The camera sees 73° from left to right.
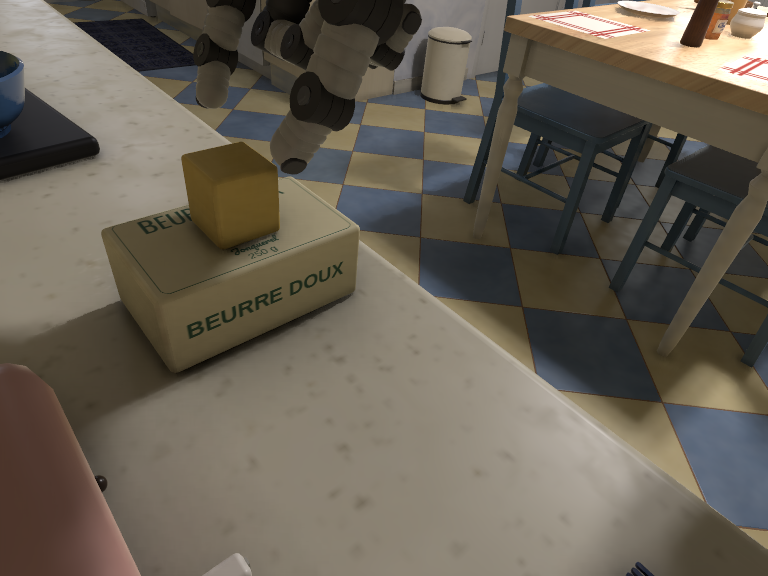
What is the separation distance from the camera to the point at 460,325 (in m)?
0.262

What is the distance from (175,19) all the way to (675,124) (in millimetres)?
3685

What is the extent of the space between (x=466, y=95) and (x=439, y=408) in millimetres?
3327

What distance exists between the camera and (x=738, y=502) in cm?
119.7

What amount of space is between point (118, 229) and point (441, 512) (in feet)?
0.585

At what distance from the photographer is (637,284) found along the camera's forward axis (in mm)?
1835

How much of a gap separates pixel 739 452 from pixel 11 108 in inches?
62.53

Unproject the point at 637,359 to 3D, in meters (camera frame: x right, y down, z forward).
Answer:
(0.752, 0.212, 1.537)

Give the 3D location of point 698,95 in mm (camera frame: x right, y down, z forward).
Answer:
(755, -462, 1244)

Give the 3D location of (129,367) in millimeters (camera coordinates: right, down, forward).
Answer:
(-109, 34, 222)

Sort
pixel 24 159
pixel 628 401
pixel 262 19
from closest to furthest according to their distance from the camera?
pixel 262 19 < pixel 24 159 < pixel 628 401

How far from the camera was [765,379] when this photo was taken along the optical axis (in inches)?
59.85

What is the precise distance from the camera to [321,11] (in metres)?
0.171

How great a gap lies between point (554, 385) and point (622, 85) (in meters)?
0.822

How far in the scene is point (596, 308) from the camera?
1707 millimetres

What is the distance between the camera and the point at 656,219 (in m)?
1.604

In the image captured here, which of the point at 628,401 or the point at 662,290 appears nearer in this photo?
the point at 628,401

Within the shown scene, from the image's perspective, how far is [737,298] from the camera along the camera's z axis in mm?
1824

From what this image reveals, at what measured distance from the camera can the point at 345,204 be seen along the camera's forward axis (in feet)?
6.826

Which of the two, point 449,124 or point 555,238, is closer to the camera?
point 555,238

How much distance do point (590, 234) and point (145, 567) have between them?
2.136m

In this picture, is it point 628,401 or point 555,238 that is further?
point 555,238

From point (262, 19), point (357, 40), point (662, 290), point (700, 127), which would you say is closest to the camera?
point (357, 40)
